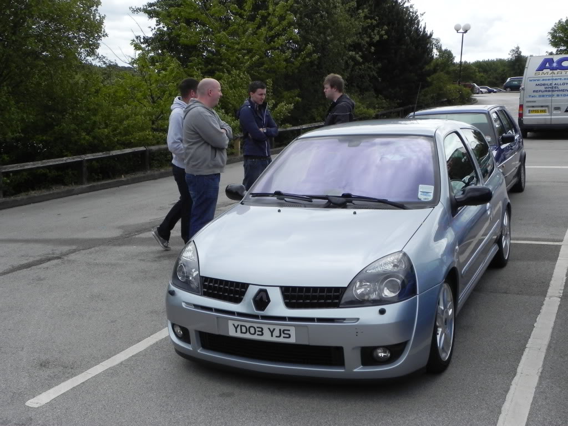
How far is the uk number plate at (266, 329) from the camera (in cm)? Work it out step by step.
Endpoints: (228, 328), (295, 335)
Actual size ≈ 34.5 cm
Size in pixels = √((295 - 228)² + (335 - 328)²) = 67 px
Focal length ≈ 670 px
Distance from the camera = focal length · actual size / size in pixels = 670 · 34.5 / 67 = 345.0 cm
